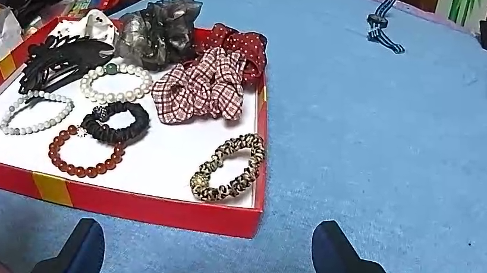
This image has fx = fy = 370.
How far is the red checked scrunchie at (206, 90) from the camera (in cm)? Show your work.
True size: about 7.8 cm
Opposite edges: (151, 88), (241, 82)
Size in pixels = sqrt((241 - 151)^2 + (88 - 82)^2) = 90 px
Depth = focal length * true size / size in pixels = 370 * 7.8 / 90 = 32.1 cm
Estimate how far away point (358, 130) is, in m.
0.340
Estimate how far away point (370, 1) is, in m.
0.731
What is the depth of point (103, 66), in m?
0.371
